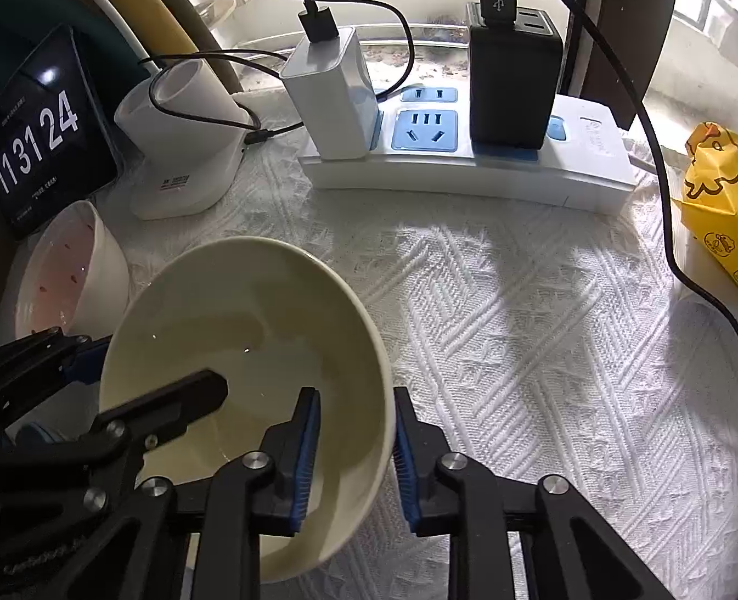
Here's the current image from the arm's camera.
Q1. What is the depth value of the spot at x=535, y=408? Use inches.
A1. about 5.2 in

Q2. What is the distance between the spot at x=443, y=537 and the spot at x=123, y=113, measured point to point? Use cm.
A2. about 33.2 cm

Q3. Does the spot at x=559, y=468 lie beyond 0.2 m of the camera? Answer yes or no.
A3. no

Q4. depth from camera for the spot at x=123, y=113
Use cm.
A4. about 17.4 cm

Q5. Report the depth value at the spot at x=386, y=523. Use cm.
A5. about 12.8 cm

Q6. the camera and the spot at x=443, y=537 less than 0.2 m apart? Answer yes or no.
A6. yes

